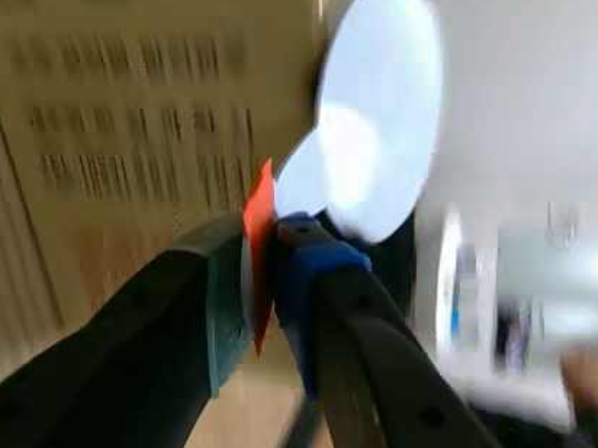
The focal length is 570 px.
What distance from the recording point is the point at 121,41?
0.454ft

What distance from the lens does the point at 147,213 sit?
0.16 meters

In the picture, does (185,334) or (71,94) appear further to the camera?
(71,94)

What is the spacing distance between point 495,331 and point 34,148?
8.200 feet

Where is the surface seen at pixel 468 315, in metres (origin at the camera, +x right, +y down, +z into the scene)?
(0.743, 0.401, 2.465)

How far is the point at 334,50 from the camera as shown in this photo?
0.13 m

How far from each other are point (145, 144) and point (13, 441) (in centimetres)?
10.3

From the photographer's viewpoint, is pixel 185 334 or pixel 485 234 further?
pixel 485 234

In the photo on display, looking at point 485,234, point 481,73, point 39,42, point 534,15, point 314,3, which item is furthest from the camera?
point 485,234

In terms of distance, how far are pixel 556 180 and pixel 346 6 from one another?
2369 mm

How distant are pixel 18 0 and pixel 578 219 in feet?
8.24

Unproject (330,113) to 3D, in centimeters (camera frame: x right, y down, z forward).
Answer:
(0.8, -2.7, 13.9)

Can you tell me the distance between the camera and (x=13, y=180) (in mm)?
183

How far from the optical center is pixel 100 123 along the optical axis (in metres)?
0.15

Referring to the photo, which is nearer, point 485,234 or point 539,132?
point 539,132

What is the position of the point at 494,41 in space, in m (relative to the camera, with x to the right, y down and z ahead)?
(0.548, -0.513, 1.564)

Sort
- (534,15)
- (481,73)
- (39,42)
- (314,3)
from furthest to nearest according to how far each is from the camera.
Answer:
(481,73), (534,15), (39,42), (314,3)

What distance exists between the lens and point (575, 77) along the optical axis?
163.1cm

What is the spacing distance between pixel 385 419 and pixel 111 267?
0.14 meters

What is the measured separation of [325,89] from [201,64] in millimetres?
30

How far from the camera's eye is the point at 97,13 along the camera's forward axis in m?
0.14

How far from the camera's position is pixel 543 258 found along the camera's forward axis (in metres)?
2.46

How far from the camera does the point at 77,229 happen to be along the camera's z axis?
0.18 metres
